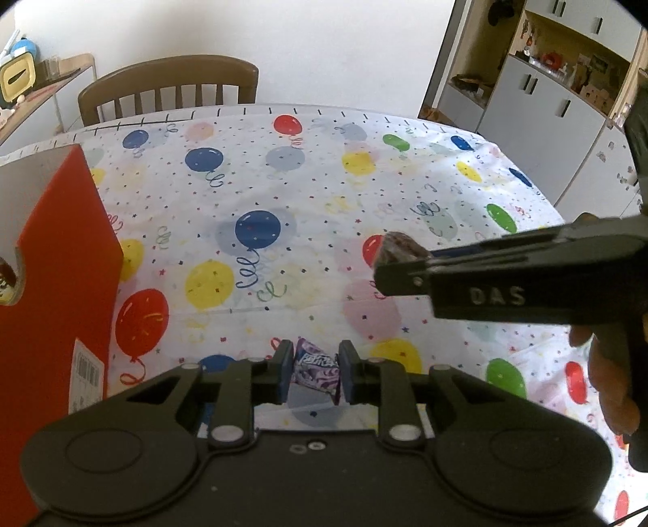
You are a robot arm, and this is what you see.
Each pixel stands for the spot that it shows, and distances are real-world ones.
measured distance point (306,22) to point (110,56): 0.662 m
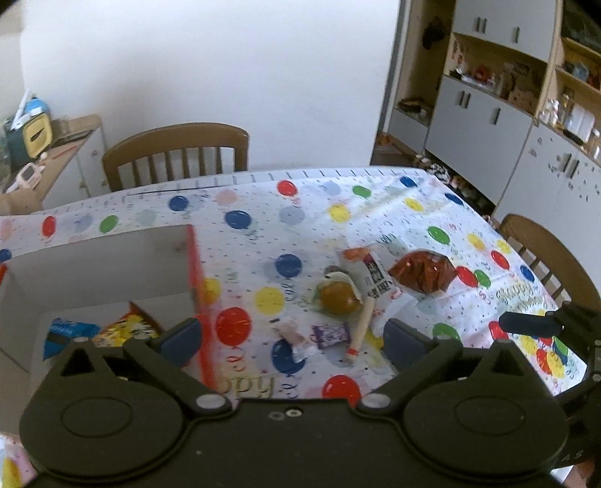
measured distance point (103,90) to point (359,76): 1.069 m
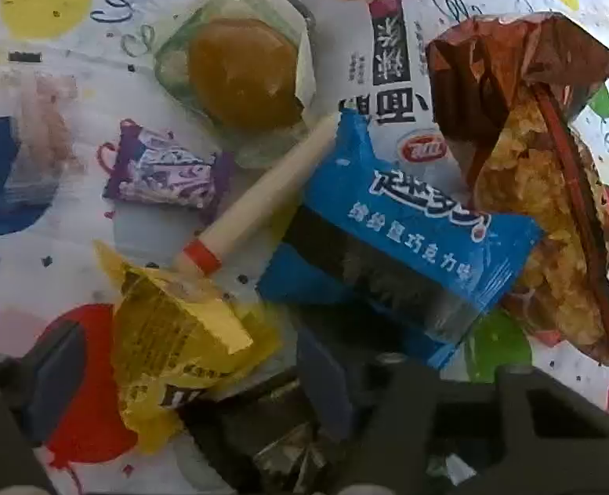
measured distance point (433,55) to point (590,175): 0.091 m
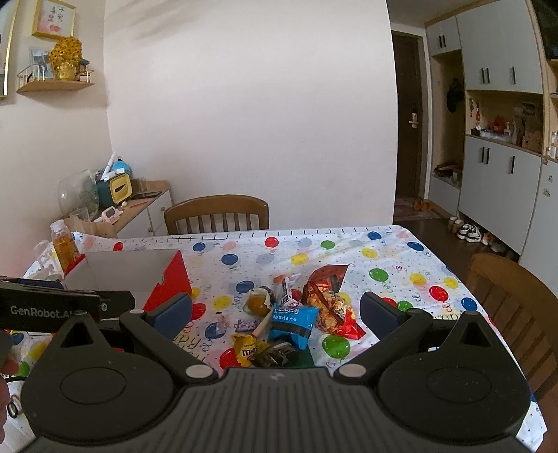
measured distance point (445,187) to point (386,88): 1.802 m
